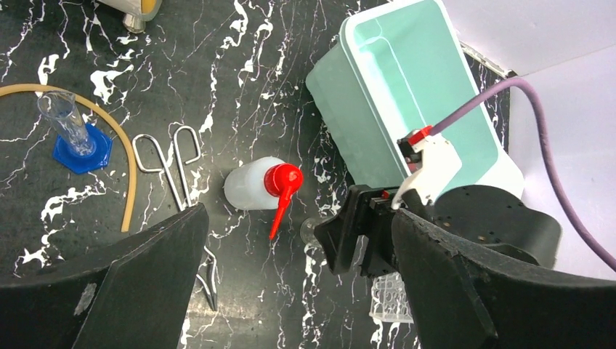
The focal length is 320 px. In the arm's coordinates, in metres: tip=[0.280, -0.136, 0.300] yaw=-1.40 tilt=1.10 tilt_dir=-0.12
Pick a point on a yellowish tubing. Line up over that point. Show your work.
Yellowish tubing: pixel (131, 166)
Spot straight below the gripper: (186, 220)
Gap right in the image ≈ -0.067 m
Gap up in the image ≈ 0.061 m
Image right, in the arm's axes = (cos(yaw), sin(yaw)) = (cos(-1.40), sin(-1.40)) = (0.170, -0.985)
Image up, in the arm's axes = (-sin(yaw), cos(yaw)) = (0.985, 0.170)
Move = gap right × image right + gap up × image up = -0.067 × (0.170, -0.985) + 0.061 × (0.985, 0.170) = (0.049, 0.076) m
New position = tip + move = (0.280, -0.136) + (0.049, 0.076) = (0.329, -0.060) m
Length of the move = √(0.049² + 0.076²) = 0.090 m
Lined up before the move (within 0.02 m)? 0.090 ≥ 0.02, so no
